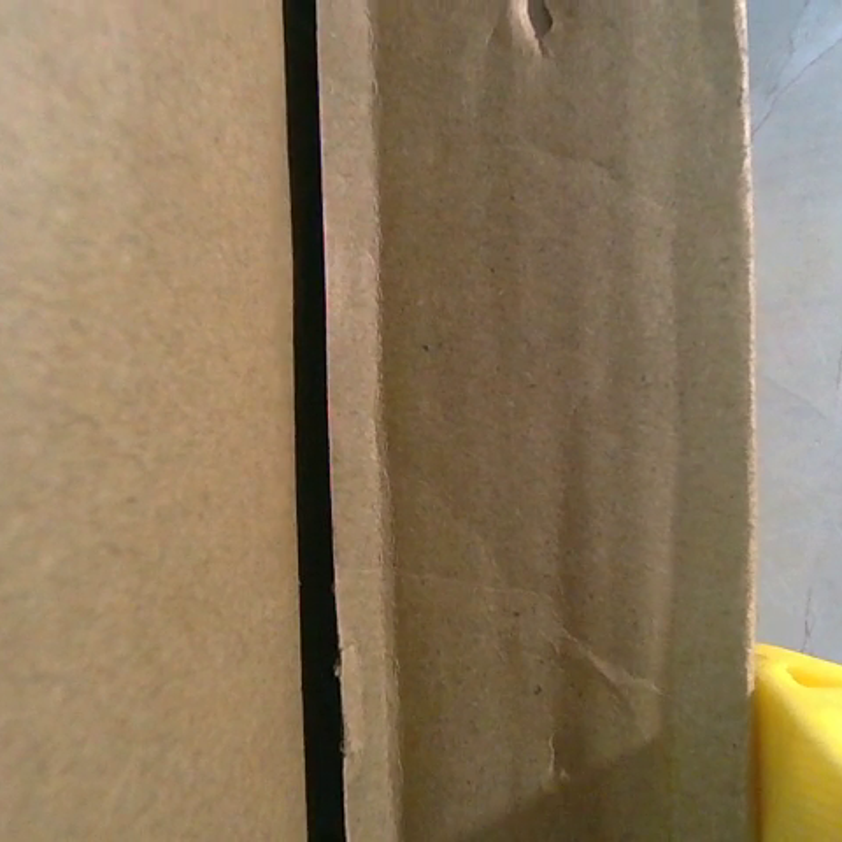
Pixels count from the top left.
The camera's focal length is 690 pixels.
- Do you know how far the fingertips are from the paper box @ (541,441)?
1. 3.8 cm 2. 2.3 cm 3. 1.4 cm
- 1
